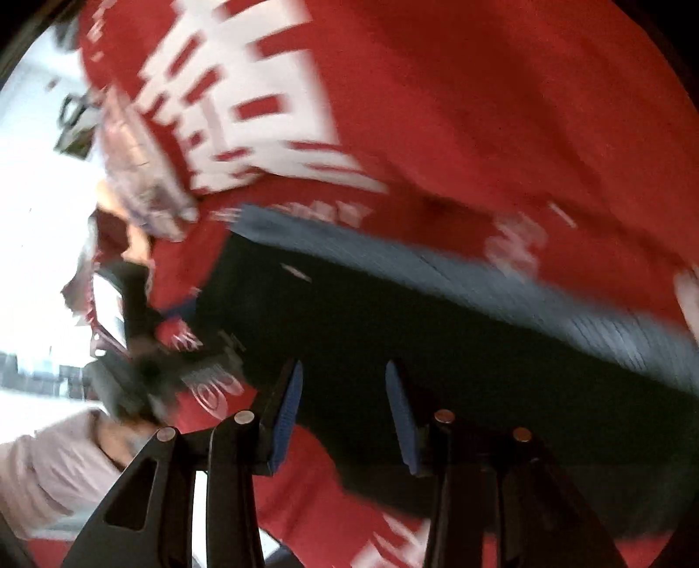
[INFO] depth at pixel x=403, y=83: 13.6 cm
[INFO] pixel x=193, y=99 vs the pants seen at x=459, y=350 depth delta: 5.2 cm
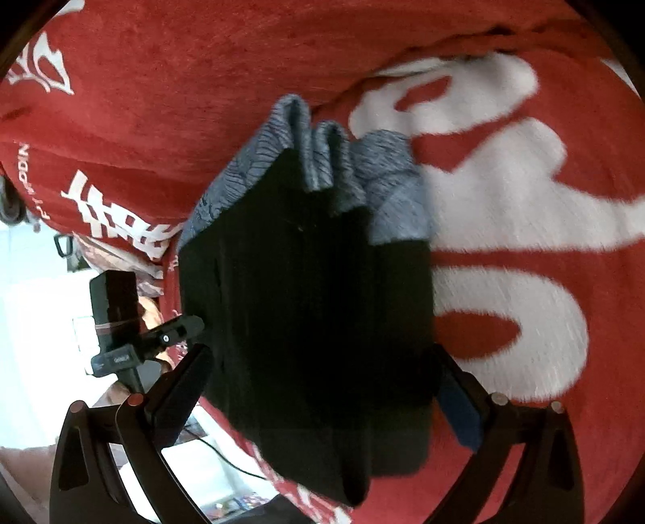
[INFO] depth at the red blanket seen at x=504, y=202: 8.4 cm
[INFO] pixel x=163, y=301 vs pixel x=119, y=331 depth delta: 51.9 cm
